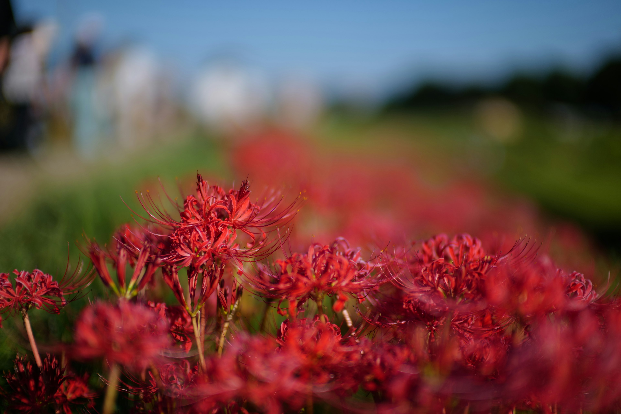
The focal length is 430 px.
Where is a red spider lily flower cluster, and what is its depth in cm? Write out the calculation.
Position in the image: (318, 276)
Endpoints: (251, 283), (378, 272)
Size in the image = √((378 - 251)² + (283 - 272)²) = 127 px
Actual size ≈ 13.3 cm
Distance from the camera = focal length · actual size / size in the image = 430 · 13.3 / 127 = 45.0 cm
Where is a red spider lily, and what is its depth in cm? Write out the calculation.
Position in the image: (217, 224)
Endpoints: (151, 220), (292, 209)
Size in the image = √((292 - 151)² + (220 - 209)²) = 141 px
Actual size ≈ 14.9 cm
Distance from the camera = focal length · actual size / size in the image = 430 · 14.9 / 141 = 45.4 cm
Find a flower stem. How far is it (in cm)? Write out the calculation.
Position in the image: (226, 325)
Endpoints: (218, 357), (240, 295)
Size in the image = √((240 - 218)² + (357 - 295)²) = 66 px
Actual size ≈ 7.4 cm
Distance from the camera = focal length · actual size / size in the image = 430 · 7.4 / 66 = 48.2 cm
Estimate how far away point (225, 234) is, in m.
0.44
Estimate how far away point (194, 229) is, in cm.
44.1
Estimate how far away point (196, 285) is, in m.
0.47
